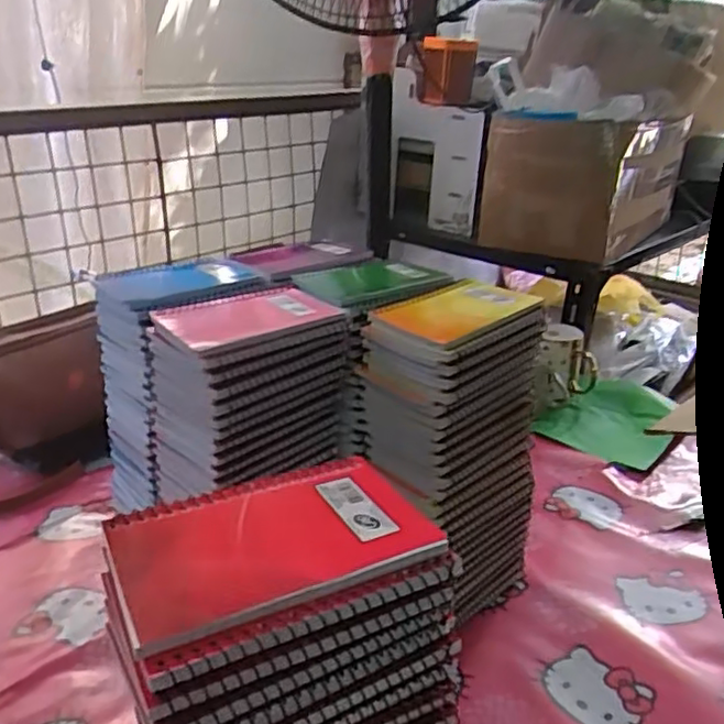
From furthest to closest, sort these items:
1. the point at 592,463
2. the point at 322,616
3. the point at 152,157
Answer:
the point at 152,157 → the point at 592,463 → the point at 322,616

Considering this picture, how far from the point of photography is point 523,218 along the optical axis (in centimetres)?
116.9

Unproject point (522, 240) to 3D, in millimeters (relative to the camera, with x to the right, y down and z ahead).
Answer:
(267, -203, 1181)

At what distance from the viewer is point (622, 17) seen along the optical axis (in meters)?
1.15

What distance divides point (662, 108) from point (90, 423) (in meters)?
0.93

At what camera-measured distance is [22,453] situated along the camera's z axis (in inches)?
34.94

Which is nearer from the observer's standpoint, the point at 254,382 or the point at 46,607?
the point at 254,382

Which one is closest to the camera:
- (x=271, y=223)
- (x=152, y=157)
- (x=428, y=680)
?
(x=428, y=680)

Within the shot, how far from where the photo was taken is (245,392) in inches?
20.58

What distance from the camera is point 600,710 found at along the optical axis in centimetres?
55.6

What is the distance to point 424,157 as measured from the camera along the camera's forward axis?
127.9 cm

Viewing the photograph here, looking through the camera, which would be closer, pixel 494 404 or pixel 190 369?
pixel 190 369

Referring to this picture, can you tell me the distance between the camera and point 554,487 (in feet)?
2.70

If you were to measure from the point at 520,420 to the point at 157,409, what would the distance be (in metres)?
0.31

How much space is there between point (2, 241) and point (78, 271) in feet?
0.38

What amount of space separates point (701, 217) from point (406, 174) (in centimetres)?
58.6

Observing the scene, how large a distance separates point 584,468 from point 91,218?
77.5 centimetres

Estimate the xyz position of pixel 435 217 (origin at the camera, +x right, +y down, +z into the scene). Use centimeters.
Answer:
(13.2, -26.2, 128.1)

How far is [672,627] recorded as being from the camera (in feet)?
2.10

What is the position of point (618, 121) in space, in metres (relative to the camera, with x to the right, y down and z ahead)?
(0.368, -0.344, 1.012)

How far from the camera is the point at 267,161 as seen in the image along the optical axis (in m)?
1.26

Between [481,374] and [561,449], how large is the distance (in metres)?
0.40

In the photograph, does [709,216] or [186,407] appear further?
[709,216]
